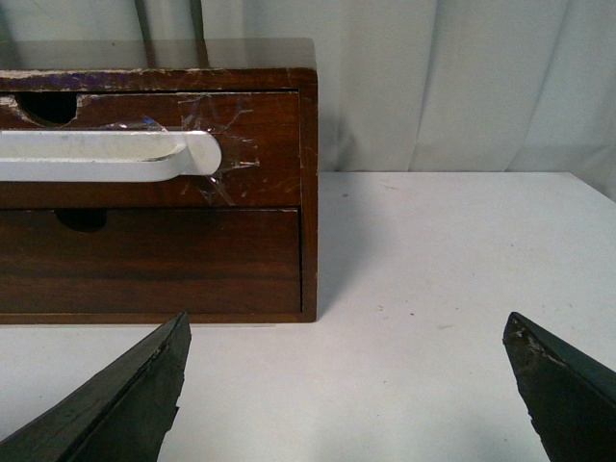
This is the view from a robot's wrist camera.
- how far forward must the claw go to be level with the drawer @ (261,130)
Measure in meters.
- Approx. 0.175 meters
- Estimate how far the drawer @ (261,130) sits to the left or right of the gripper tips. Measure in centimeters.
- 3.9 centimeters to the left
